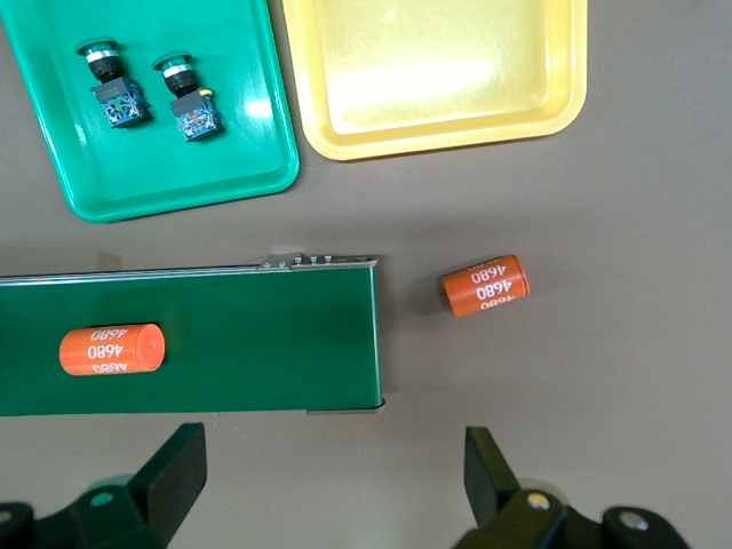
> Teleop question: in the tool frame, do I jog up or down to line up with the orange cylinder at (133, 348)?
Down
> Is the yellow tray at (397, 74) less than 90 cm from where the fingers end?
Yes
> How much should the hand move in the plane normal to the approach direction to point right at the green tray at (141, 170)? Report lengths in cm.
23.0 cm to the left and 13.6 cm up
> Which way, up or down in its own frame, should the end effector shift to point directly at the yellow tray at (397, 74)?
Up
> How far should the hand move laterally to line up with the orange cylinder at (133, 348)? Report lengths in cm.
20.7 cm to the left
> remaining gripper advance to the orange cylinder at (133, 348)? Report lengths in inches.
9.7 in
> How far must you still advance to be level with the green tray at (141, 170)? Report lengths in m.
0.328 m
